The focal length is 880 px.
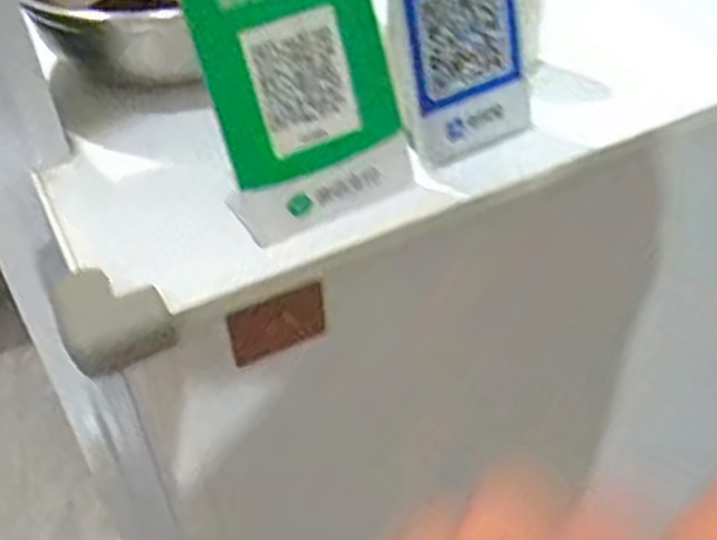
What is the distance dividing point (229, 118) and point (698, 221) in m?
0.389

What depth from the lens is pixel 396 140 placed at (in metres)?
0.565

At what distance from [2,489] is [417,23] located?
1.471m

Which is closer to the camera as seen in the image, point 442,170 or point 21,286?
point 442,170

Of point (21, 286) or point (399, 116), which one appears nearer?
point (399, 116)

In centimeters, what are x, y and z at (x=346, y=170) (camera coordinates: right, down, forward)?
(-0.8, -6.3, 55.3)

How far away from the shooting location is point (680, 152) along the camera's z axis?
64.9 centimetres

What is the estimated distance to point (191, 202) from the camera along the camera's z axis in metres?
0.572

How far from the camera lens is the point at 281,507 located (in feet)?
2.190

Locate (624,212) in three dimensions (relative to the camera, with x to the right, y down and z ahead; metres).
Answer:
(0.192, -0.041, 0.639)

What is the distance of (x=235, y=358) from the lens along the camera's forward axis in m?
0.572

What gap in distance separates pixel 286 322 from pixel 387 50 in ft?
0.605

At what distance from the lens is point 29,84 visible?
57.4 cm

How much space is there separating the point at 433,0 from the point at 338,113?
0.311 ft

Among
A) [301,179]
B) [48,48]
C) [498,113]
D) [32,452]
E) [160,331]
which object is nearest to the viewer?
[160,331]

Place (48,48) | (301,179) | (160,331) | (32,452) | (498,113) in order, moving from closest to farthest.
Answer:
(160,331) < (301,179) < (498,113) < (48,48) < (32,452)

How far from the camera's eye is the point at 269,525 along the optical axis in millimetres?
674

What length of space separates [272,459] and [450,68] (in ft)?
0.987

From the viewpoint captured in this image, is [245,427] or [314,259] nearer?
[314,259]

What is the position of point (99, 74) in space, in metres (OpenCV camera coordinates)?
(-0.203, -0.154, 0.682)

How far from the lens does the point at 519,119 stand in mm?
606

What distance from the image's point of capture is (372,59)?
546 mm

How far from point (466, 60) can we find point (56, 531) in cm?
143.8
